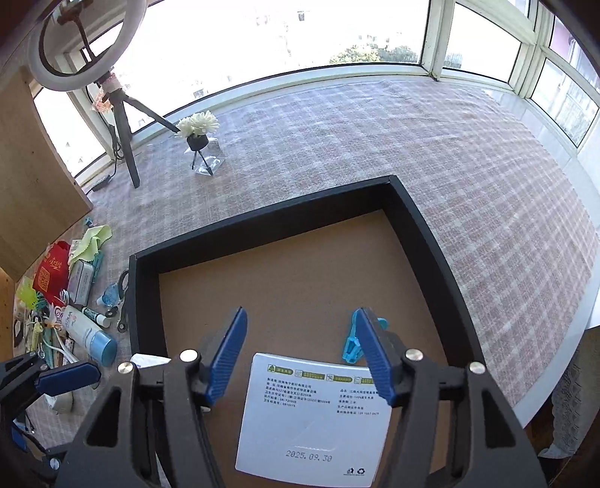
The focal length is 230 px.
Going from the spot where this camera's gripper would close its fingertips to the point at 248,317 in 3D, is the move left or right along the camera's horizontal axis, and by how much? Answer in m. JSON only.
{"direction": "left", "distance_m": 0.055}

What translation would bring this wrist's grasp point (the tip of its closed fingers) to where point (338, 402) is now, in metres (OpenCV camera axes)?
(0.029, 0.085, 0.026)

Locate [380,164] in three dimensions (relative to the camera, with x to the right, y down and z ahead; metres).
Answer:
(0.118, -0.127, 0.309)

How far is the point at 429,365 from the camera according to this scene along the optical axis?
6.7 cm

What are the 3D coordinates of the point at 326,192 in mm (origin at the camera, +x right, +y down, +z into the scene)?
(26, -60, 232)

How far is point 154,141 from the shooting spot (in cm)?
40.0

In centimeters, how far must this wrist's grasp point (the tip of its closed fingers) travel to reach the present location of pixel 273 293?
11.3

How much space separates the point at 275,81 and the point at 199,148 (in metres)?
0.295

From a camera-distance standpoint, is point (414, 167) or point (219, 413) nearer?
point (219, 413)

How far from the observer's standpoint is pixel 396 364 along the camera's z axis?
0.072 metres

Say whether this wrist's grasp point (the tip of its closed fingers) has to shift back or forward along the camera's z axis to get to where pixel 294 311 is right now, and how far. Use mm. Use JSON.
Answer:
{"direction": "forward", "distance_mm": 99}

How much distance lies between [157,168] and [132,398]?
427mm

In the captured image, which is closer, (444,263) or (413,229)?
(444,263)

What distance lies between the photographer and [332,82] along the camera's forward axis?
438mm

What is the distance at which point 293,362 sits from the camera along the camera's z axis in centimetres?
17.2

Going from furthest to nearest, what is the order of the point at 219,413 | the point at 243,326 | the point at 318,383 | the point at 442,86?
the point at 442,86 > the point at 219,413 > the point at 318,383 > the point at 243,326

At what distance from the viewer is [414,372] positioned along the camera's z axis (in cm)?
6.7

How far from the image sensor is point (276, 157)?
32.9cm

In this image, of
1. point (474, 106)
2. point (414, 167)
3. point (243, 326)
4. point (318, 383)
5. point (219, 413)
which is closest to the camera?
point (243, 326)

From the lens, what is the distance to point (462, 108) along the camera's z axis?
1.295ft

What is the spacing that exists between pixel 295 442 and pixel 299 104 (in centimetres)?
51.7

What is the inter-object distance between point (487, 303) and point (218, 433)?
1.121ft

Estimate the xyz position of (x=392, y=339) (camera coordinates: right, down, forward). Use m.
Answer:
(0.039, 0.037, 0.087)

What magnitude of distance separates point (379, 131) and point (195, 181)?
0.315 meters

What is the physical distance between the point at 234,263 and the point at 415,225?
19.9 centimetres

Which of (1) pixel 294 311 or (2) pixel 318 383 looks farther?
(1) pixel 294 311

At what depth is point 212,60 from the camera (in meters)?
0.347
